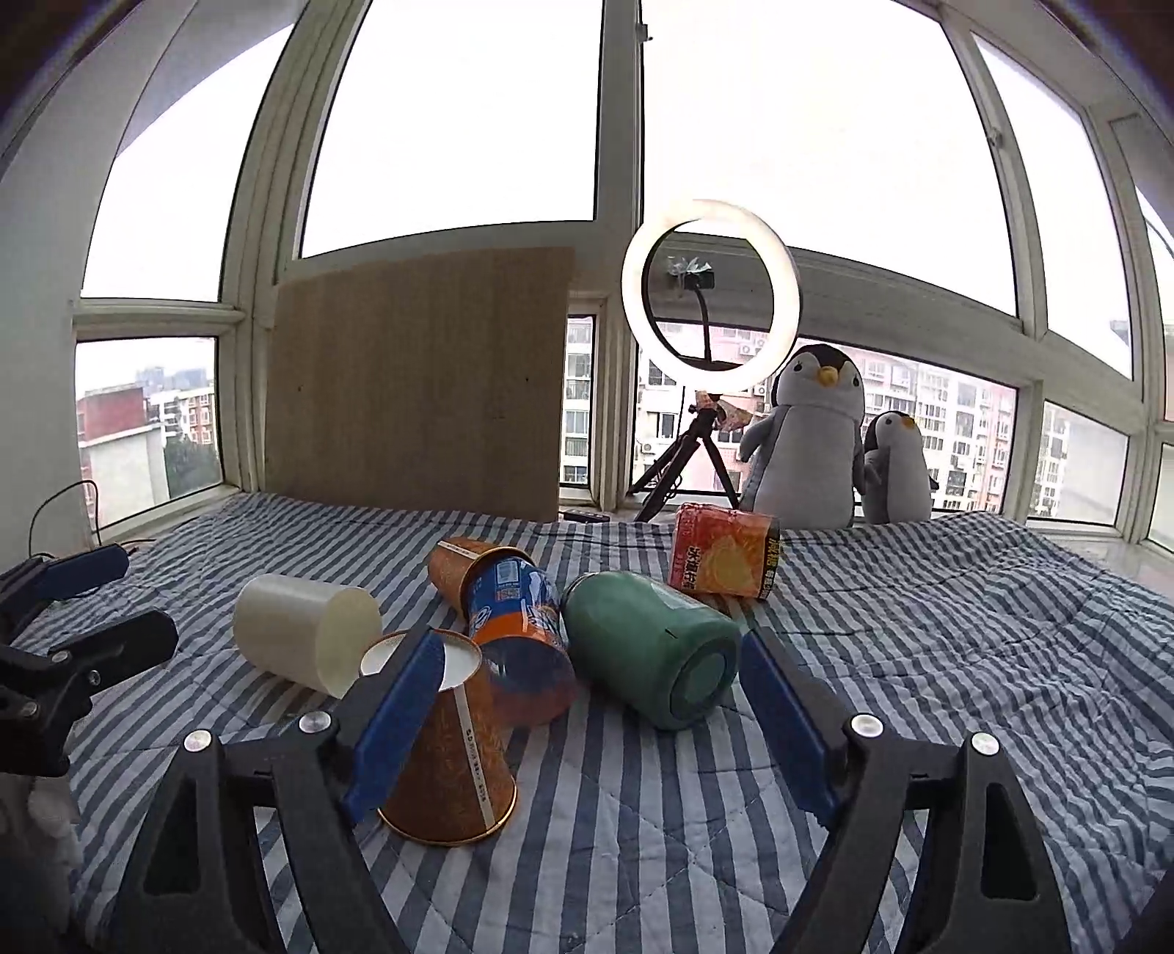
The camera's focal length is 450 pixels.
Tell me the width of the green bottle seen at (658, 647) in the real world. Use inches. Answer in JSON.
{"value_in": 3}

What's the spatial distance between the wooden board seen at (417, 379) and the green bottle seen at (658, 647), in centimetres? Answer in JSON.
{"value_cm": 56}

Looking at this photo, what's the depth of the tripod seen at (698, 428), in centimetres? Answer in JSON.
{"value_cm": 60}

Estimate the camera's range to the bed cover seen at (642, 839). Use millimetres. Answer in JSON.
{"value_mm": 166}

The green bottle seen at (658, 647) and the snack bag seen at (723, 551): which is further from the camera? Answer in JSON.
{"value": "snack bag"}

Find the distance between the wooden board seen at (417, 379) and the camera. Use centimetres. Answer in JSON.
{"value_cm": 62}

